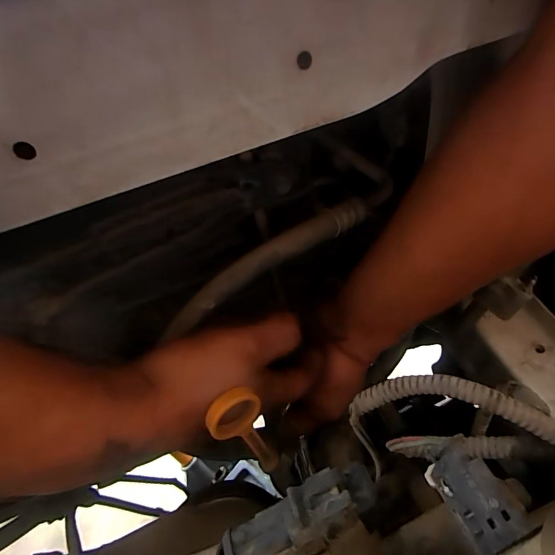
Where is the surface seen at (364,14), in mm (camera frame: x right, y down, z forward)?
(38, -113, 150)

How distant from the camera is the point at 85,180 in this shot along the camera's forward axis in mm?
156

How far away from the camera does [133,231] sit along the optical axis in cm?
26.1

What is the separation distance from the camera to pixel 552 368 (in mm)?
329

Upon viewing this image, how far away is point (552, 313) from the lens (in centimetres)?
33.1

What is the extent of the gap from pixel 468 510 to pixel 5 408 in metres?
0.150

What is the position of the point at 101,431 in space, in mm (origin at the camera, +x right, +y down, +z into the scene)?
(-72, 63, 155)

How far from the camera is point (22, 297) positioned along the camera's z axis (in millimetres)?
256

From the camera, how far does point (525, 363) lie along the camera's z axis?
333 mm

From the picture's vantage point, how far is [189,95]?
150mm

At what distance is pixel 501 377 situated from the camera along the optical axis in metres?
0.349

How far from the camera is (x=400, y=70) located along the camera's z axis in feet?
0.548

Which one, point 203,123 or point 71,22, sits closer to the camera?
point 71,22

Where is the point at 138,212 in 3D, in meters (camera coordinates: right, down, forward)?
(-0.093, -0.044, 0.252)

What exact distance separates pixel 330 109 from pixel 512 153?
0.089m

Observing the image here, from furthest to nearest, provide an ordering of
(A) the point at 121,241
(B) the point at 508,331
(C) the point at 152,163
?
(B) the point at 508,331
(A) the point at 121,241
(C) the point at 152,163

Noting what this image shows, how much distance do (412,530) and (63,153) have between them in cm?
21.7

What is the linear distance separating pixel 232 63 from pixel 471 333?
1.123ft

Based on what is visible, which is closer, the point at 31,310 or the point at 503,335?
the point at 31,310

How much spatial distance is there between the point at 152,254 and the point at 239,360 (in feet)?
0.421

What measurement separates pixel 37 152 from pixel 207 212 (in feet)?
0.422

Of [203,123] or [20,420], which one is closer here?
[20,420]

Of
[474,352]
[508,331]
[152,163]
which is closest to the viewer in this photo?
[152,163]
